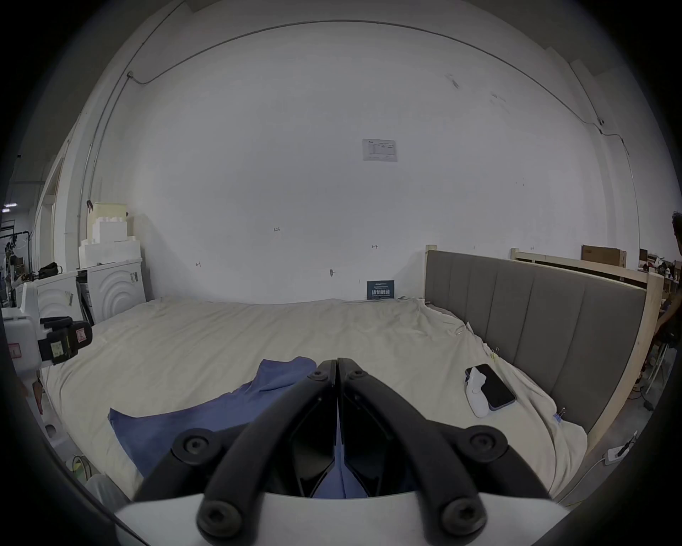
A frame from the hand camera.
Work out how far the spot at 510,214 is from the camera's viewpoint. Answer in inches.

46.6 in

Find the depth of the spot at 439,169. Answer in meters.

1.145 m

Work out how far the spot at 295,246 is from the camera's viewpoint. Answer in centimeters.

122.3 cm

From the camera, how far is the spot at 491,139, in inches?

42.7 in

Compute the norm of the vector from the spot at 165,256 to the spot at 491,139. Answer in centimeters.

278.9 cm

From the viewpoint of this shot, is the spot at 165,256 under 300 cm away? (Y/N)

Y

